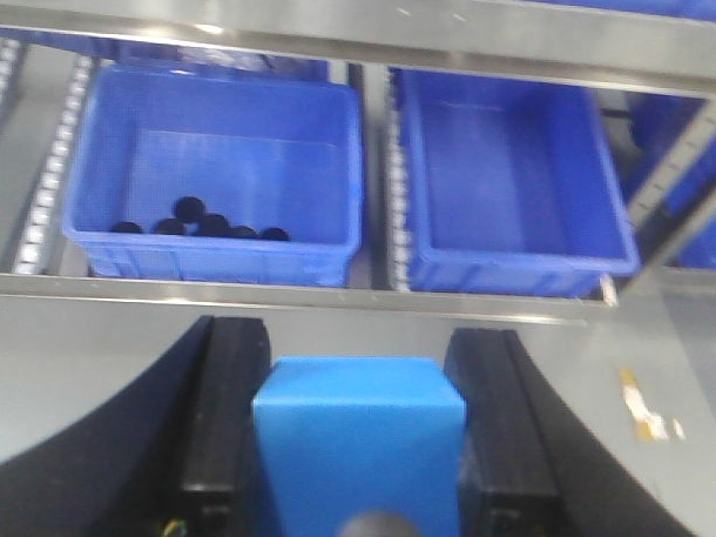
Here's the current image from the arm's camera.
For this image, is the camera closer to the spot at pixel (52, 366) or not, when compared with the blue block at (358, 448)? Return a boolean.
False

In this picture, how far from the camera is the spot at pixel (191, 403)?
9.3 cm

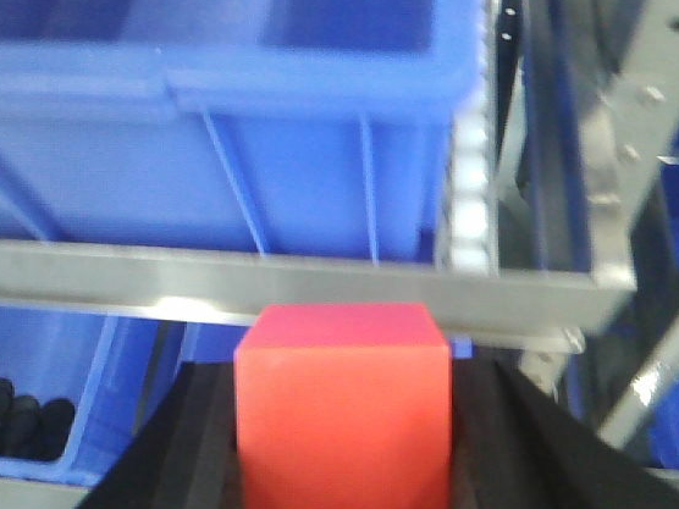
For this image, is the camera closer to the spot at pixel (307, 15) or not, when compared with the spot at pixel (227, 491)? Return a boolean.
False

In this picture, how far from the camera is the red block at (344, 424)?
9.7 cm

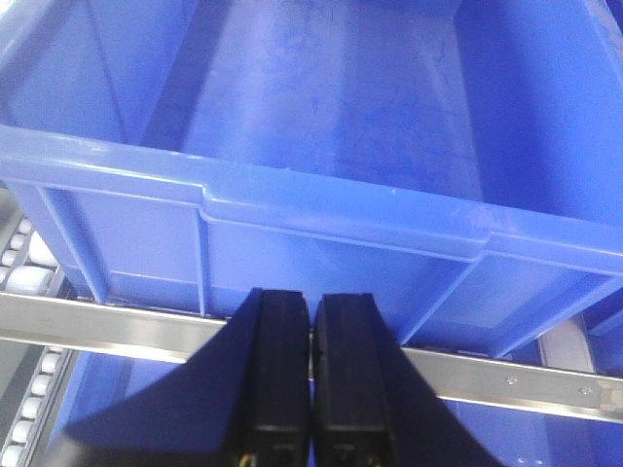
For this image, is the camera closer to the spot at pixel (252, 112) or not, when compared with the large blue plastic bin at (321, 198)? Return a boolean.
False

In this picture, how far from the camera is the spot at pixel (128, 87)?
36.5 cm

